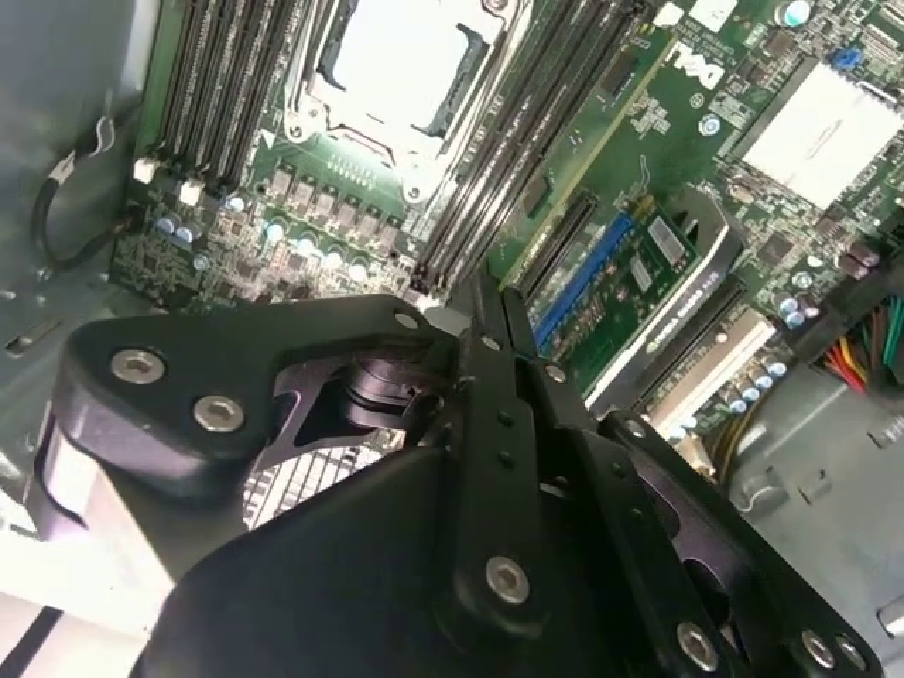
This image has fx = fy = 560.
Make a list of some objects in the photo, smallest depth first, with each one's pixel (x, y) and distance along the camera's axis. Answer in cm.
- green expansion card: [650, 262], 20.7 cm
- black cable: [100, 139], 22.0 cm
- multicolored wire bundle: [865, 359], 23.5 cm
- black cable: [860, 352], 23.9 cm
- green computer motherboard: [291, 150], 24.1 cm
- black cable: [728, 466], 29.4 cm

